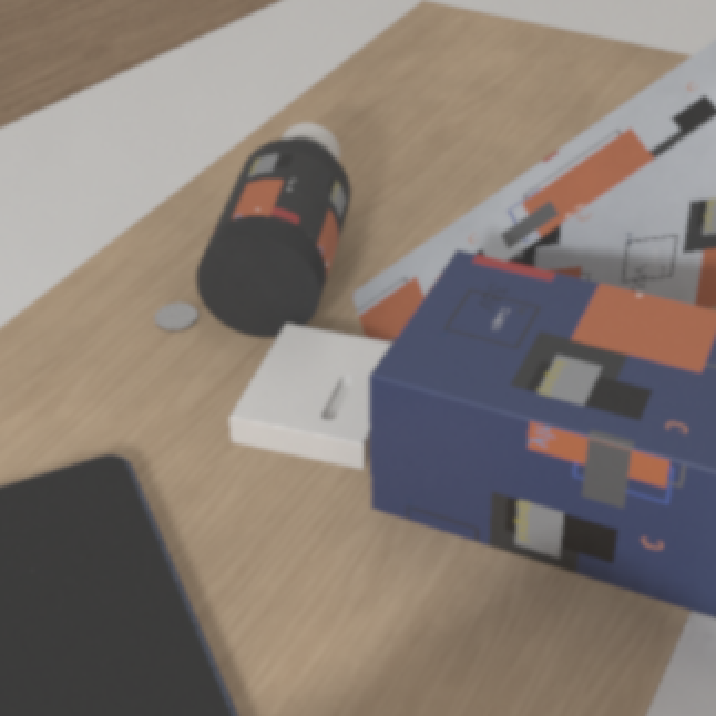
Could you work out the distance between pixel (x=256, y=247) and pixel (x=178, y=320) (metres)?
0.06 metres
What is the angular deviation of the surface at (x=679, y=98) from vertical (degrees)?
56°
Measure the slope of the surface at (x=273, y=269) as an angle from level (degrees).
90°
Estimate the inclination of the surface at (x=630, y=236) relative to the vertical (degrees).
0°
